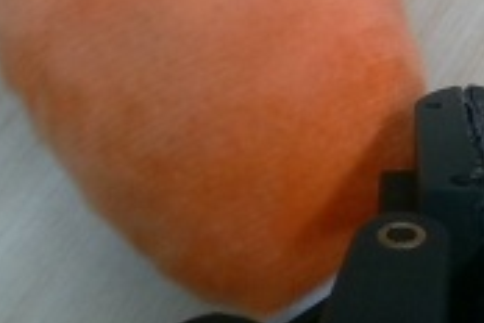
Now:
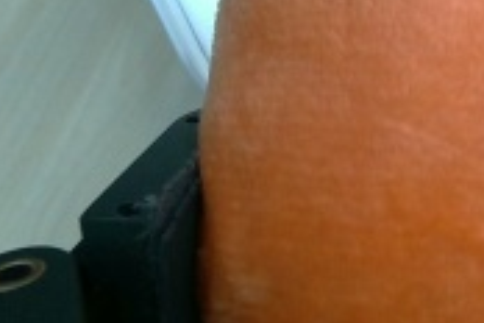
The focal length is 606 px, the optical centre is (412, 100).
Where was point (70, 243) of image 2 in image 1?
out of view
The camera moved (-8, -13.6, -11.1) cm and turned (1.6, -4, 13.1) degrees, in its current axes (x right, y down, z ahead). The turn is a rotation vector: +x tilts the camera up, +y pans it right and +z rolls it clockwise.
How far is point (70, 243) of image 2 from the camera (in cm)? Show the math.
Match in image 1: out of view, so can't triangulate
Depth by eye ≈ 28.4 cm
